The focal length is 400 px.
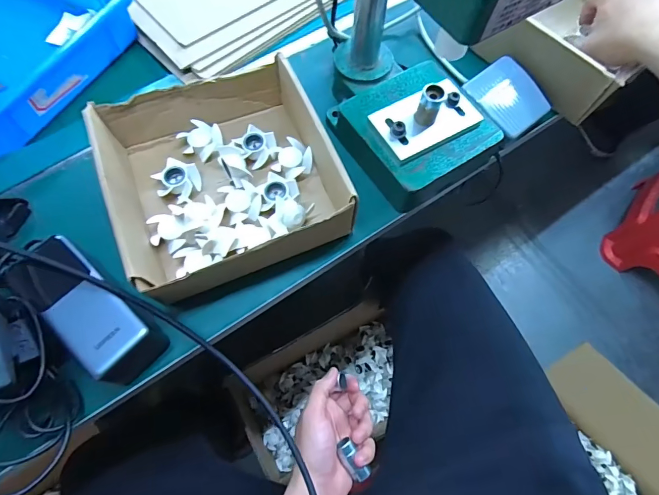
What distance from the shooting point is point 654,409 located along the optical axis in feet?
2.758

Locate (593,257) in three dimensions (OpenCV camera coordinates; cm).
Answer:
(77.7, 2.9, 117.5)

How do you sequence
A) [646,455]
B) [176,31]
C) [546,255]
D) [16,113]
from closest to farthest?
[16,113] → [176,31] → [646,455] → [546,255]

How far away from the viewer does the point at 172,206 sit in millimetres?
386

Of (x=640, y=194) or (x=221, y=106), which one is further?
(x=640, y=194)

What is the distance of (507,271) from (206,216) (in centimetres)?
100.7

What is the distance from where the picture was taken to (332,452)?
16.51 inches

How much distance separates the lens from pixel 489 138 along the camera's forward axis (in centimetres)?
40.1

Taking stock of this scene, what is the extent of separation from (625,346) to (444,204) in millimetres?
613

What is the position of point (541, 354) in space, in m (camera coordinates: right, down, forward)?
(0.569, 0.288, 1.070)

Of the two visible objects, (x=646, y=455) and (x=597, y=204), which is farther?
(x=597, y=204)

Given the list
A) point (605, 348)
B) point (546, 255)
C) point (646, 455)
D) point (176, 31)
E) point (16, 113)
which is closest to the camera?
point (16, 113)

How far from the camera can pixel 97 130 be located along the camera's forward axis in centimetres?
35.8

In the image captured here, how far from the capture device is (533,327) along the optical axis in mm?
1097

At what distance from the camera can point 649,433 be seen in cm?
84.4

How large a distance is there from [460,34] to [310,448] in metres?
0.381

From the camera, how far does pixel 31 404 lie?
0.313 metres

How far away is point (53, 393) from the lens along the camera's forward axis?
12.87 inches

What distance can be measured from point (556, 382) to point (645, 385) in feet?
1.041

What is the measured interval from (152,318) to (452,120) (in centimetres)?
33.5

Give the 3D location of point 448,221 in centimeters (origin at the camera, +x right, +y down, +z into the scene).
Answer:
(34.0, -7.4, 113.6)

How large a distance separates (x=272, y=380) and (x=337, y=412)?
494mm

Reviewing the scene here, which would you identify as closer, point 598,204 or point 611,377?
point 611,377
